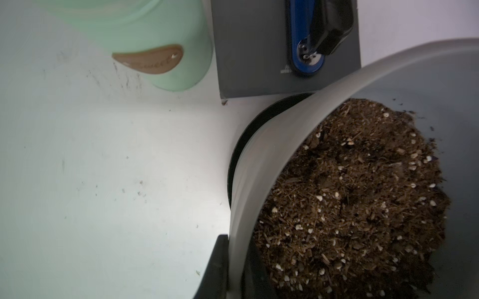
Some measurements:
> Horizontal alignment with the soil located at [349, 207] requires moving which way, left or right?
1: right 2: left
1
> how far forward must the claw go to be level with the soil located at [349, 207]
Answer in cm. A rough figure will do.
4 centimetres
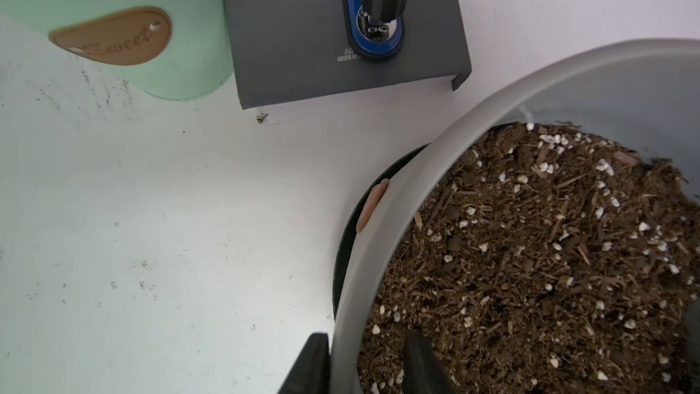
> Horizontal alignment with the mint-green pencil cup requires moving which way, left or right?
1: right 2: left
2
> how far forward must the claw go to be level with the dark grey notebook
1: 55 centimetres 2: 94 centimetres 3: 19 centimetres 4: 32 centimetres
3
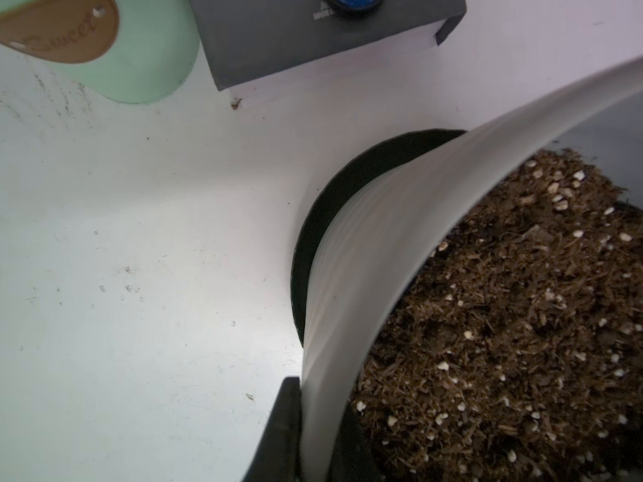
> Horizontal alignment with the soil located at [519, 311] requires moving which way, left or right?
1: right 2: left
1
> how far forward must the claw go to be level with the soil located at [519, 311]
1: 5 centimetres 2: 9 centimetres 3: 16 centimetres 4: 3 centimetres
1
